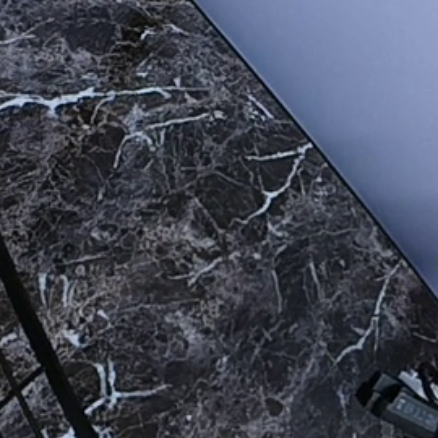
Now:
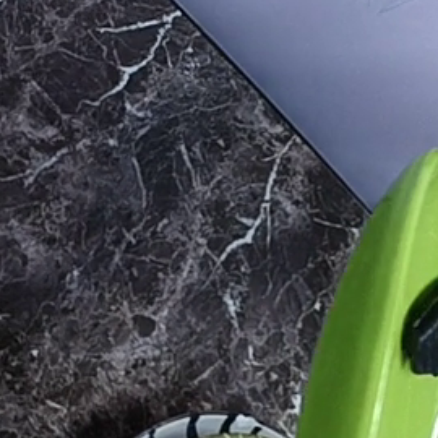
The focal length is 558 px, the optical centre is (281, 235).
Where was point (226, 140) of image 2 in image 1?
[346, 261]
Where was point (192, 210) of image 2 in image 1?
[317, 317]
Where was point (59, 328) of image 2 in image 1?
[209, 401]
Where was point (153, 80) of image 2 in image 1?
[289, 205]
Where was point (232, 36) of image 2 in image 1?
[352, 167]
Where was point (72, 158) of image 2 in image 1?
[225, 266]
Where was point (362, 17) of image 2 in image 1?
out of view
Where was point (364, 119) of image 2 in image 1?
out of view
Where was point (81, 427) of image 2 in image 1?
out of view
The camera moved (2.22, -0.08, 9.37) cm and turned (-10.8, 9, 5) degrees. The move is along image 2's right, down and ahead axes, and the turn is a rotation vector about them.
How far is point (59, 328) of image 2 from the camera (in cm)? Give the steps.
In image 1: (209, 401)
Lens distortion: too large to triangulate
Estimated depth ≈ 30.9 cm
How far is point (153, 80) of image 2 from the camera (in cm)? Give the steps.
In image 1: (289, 205)
Lens distortion: too large to triangulate
Estimated depth ≈ 45.7 cm
